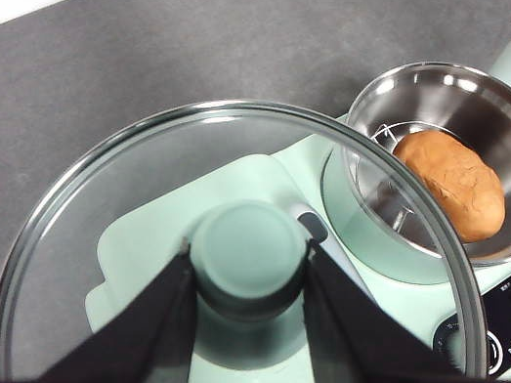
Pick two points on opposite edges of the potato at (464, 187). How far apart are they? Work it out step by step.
Actual size ≈ 8.7 cm
Edge pixels: (420, 132), (498, 231)
Apparent size = sqrt((498 - 420)^2 + (231 - 132)^2) = 126 px
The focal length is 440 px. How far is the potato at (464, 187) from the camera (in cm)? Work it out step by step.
Depth = focal length * actual size / apparent size = 440 * 8.7 / 126 = 30.4 cm
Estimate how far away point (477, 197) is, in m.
0.308
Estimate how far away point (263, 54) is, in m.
0.519
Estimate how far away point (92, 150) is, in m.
0.164
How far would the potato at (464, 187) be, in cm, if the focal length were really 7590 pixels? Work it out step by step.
Depth = focal length * actual size / apparent size = 7590 * 8.7 / 126 = 524.1 cm
